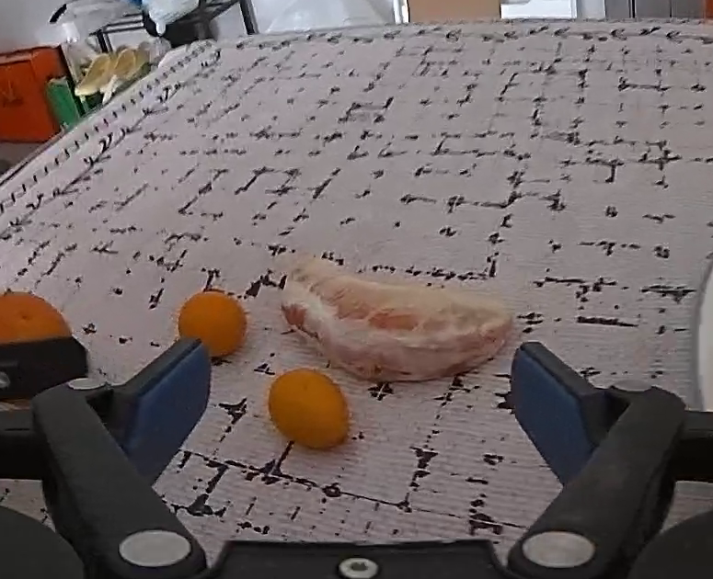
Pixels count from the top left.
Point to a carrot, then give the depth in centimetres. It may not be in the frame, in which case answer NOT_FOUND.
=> NOT_FOUND
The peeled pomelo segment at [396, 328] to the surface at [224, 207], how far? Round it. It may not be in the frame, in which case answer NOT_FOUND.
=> about 14 centimeters
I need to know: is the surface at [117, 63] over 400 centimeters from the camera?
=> no
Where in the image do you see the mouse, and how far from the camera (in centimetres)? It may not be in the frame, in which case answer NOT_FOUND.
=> NOT_FOUND
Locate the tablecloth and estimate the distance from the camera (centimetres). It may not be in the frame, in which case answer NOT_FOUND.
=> [523, 131], 32 centimeters
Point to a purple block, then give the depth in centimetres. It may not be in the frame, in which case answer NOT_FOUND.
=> NOT_FOUND
